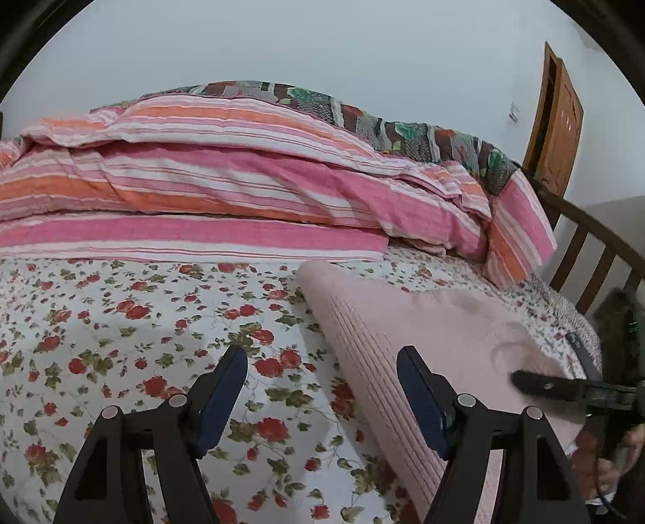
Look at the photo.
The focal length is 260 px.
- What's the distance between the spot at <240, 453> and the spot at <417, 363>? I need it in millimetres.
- About 118 mm.
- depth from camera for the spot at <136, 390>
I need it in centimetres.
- Its depth is about 12.9 cm.
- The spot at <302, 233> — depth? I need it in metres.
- I'd say 0.416 m.
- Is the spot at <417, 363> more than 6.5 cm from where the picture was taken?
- yes
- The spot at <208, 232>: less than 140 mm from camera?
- no
